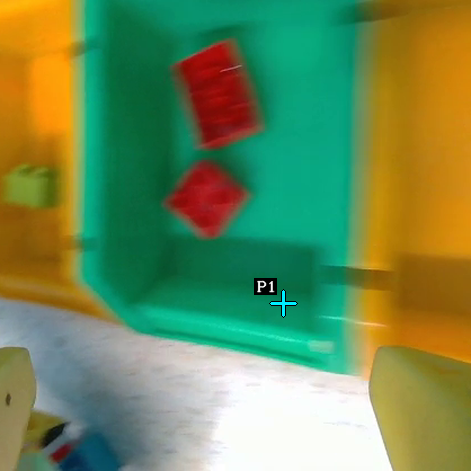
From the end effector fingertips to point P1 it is 14 cm.
